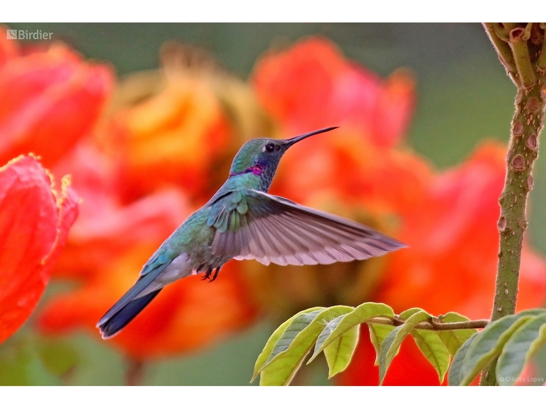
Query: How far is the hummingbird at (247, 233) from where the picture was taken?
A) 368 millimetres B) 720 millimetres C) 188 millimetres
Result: A)
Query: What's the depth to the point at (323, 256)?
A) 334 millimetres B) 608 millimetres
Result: A)
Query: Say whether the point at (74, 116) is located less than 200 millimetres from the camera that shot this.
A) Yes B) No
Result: B)
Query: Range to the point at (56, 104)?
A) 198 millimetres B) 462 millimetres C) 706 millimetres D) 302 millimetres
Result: B)
